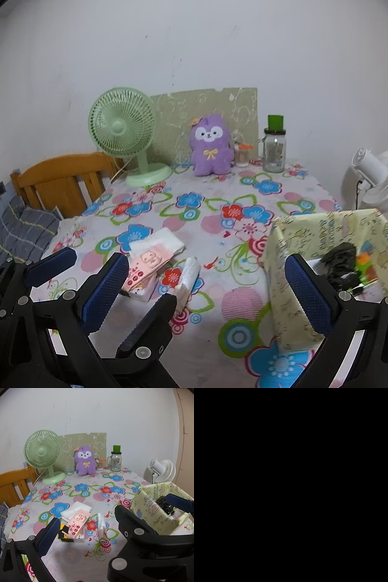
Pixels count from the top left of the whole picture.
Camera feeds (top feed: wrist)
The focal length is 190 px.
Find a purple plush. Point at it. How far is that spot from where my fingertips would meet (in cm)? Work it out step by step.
Where the fingertips would meet: pixel (208, 253), depth ≈ 12.9 cm
Purple plush: pixel (211, 146), depth ≈ 57.9 cm
Forward = object depth - fingertip depth = 57.9 - 12.9 = 45.0 cm
Right of the fingertips ≈ 1.4 cm
Down from the fingertips ≈ -21.0 cm
Straight-line distance = sqrt(forward^2 + right^2 + down^2) = sqrt(45.0^2 + 1.4^2 + (-21.0)^2) = 49.7 cm
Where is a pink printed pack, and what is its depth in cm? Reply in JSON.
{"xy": [143, 268], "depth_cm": 25.6}
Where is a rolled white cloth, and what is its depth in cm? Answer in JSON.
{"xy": [188, 279], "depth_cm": 24.9}
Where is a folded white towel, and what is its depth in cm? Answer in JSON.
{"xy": [158, 240], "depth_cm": 32.1}
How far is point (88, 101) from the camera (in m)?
0.599
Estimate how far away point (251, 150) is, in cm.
69.7
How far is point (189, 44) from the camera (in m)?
0.498
